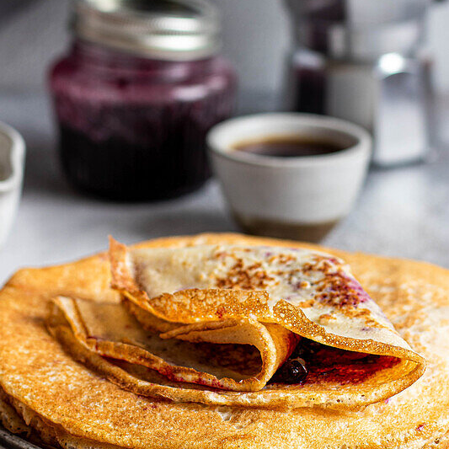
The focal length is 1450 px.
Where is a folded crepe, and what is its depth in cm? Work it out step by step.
Pixel: (239, 328)
Edges: (53, 308), (423, 359)
Apparent span = √((423 − 53)² + (359 − 308)²) = 373 px
True span ≈ 12.9 cm
Distance = focal length × true span / apparent span = 1450 × 12.9 / 373 = 50.1 cm
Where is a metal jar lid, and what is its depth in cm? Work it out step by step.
Pixel: (146, 20)
Edges: (72, 8), (219, 34)
Apparent span = √((219 − 72)² + (34 − 8)²) = 149 px
True span ≈ 7.6 cm
Distance = focal length × true span / apparent span = 1450 × 7.6 / 149 = 74.0 cm
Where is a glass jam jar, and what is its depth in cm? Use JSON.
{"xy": [141, 91], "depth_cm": 73.4}
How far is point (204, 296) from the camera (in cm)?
50.5
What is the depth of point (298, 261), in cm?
52.6
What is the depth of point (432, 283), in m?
0.552
